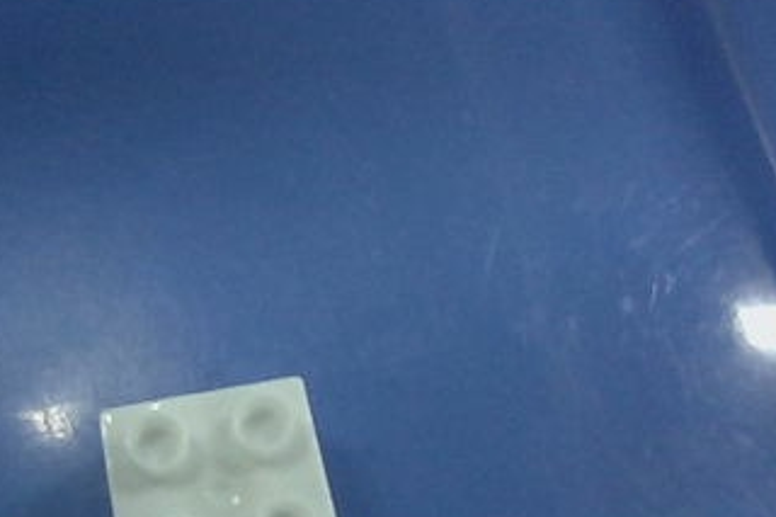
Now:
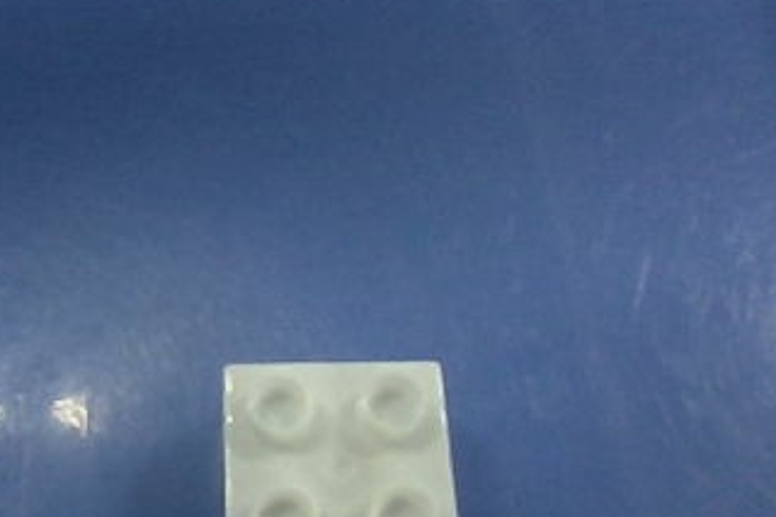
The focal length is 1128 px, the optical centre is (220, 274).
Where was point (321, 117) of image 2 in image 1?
[204, 101]
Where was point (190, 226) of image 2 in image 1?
[79, 206]
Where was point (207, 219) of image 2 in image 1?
[95, 199]
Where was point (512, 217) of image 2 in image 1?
[382, 191]
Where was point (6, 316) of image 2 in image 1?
out of view
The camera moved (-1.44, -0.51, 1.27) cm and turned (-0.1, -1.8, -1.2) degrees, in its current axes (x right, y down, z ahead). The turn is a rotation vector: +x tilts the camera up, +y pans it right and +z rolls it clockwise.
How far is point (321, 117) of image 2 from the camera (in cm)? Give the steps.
Match in image 1: (204, 101)
Lens distortion: small
Without the rotation = (204, 101) rotated by (0.1, 1.8, 1.2) degrees = (243, 99)
Disparity in x = 243 − 321 = -78 px
Pixels from centre = 243 − 220 = 23 px
Depth = (focal length × move right − pixels from centre × move ahead) / disparity = (1128 × (-1.44) − 23 × 1.27) / (-78) = (-1624.32 − 29.21) / (-78) = -1653.53 / (-78) = 21.2 cm
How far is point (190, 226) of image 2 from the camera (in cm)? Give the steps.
Match in image 1: (79, 206)
Lens distortion: small
Without the rotation = (79, 206) rotated by (0.1, 1.8, 1.2) degrees = (116, 202)
Disparity in x = 116 − 190 = -74 px
Pixels from centre = 116 − 220 = -104 px
Depth = (focal length × move right − pixels from centre × move ahead) / disparity = (1128 × (-1.44) − (-104) × 1.27) / (-74) = (-1624.32 − (-132.08)) / (-74) = -1492.24 / (-74) = 20.2 cm
